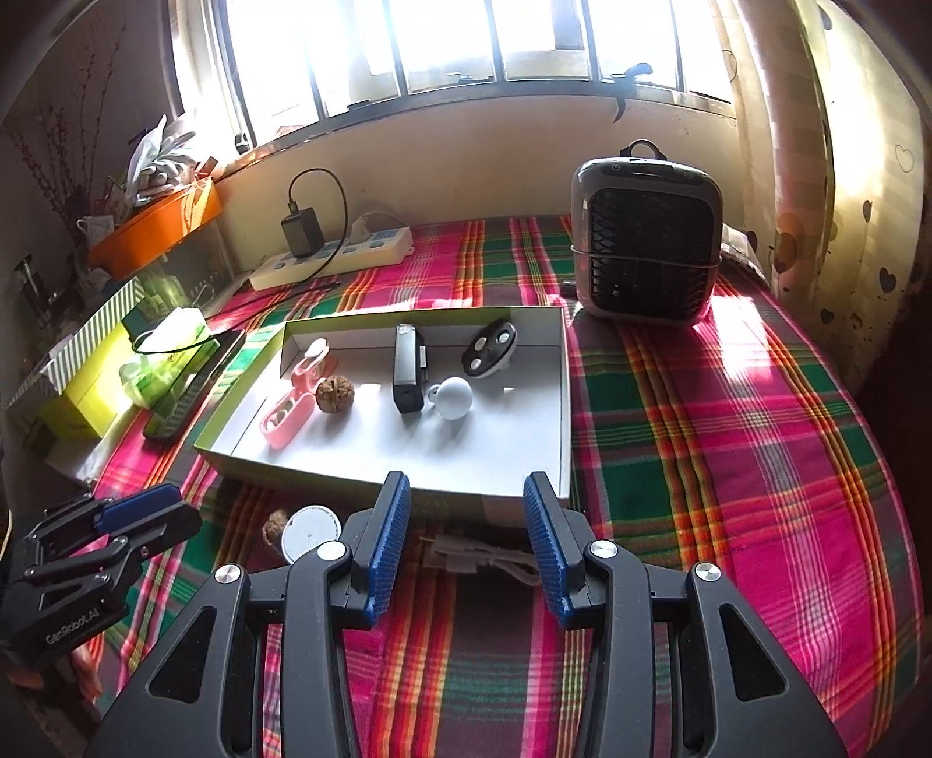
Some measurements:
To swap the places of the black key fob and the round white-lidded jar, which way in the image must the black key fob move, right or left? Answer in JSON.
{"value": "left"}

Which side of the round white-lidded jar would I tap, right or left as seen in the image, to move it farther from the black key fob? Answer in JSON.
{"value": "right"}

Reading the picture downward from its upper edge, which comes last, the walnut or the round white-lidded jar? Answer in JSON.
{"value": "the round white-lidded jar"}

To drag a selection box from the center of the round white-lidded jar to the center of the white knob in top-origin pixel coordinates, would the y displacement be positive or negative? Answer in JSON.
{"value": "negative"}

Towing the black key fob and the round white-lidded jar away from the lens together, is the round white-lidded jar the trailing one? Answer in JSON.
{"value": "yes"}

